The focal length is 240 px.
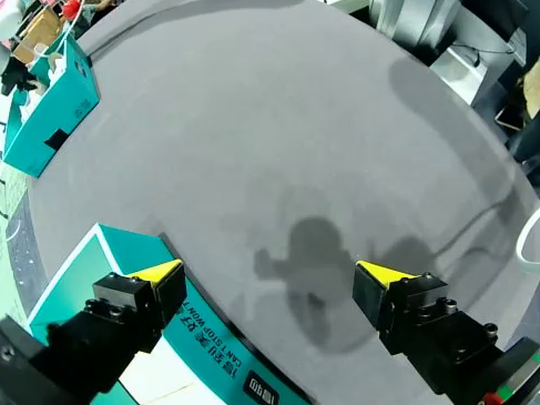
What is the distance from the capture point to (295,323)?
0.969ft

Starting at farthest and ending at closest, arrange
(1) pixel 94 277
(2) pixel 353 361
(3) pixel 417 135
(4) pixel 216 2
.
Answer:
1. (4) pixel 216 2
2. (3) pixel 417 135
3. (2) pixel 353 361
4. (1) pixel 94 277

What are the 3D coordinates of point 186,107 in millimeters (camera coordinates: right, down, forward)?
(-156, -173, 390)

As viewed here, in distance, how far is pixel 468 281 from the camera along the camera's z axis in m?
0.271

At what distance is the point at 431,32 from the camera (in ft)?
1.687

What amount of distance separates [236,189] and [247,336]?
21.9 cm

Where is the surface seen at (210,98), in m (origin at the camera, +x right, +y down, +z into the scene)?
(-0.111, -0.187, 0.388)

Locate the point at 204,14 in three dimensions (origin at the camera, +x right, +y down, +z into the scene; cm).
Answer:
(-18.5, -49.4, 46.2)

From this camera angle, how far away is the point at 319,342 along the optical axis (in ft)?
0.936

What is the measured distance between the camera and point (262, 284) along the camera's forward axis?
1.024 ft

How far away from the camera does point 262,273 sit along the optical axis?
12.42 inches

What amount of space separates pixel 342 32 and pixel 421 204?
1.298 feet

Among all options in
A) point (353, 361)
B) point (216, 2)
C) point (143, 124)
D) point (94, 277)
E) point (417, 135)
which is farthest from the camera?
point (216, 2)

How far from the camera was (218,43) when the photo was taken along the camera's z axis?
423 millimetres

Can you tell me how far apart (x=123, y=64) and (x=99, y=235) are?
1.677 ft

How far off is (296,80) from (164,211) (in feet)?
1.046

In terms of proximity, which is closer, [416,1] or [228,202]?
[228,202]

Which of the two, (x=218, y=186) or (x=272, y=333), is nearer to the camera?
(x=272, y=333)

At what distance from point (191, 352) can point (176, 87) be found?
1.472 feet

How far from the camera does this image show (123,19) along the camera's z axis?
0.534 m

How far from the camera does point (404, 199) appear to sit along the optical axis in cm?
31.5

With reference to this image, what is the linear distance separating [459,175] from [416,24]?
2.028 feet

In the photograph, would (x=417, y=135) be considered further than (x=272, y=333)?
Yes
